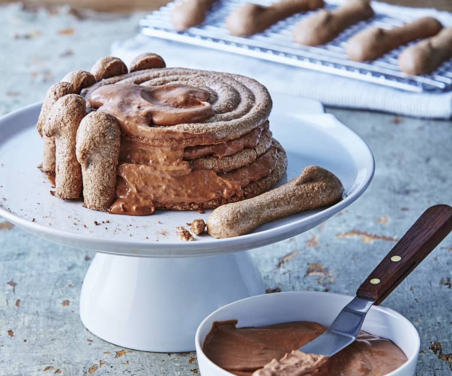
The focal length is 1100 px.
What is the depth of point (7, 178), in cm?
77.0
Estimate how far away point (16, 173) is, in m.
0.778
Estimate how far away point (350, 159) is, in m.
0.817
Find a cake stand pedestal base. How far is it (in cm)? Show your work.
Pixel: (161, 297)
Endpoints: (80, 311), (260, 279)
Apparent span = sqrt((260 - 80)^2 + (311 - 279)^2) = 183 px
Real span ≈ 13.4 cm
Distance = focal length * real span / apparent span = 1100 * 13.4 / 183 = 80.5 cm
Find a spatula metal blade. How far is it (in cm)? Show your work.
Pixel: (340, 329)
Endpoints: (306, 353), (370, 300)
Apparent span = sqrt((370 - 306)^2 + (353 - 300)^2) = 83 px
Real span ≈ 5.3 cm
Distance = focal length * real span / apparent span = 1100 * 5.3 / 83 = 70.2 cm
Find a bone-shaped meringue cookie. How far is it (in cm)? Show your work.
Pixel: (276, 203)
Endpoints: (208, 228), (339, 180)
Apparent span = sqrt((339 - 208)^2 + (228 - 180)^2) = 140 px
Real span ≈ 9.4 cm
Distance = focal length * real span / apparent span = 1100 * 9.4 / 140 = 73.9 cm
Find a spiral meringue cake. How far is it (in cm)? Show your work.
Pixel: (162, 136)
Endpoints: (36, 126), (280, 145)
Apparent span = sqrt((280 - 36)^2 + (145 - 126)^2) = 245 px
Real span ≈ 16.7 cm
Distance = focal length * real span / apparent span = 1100 * 16.7 / 245 = 75.0 cm
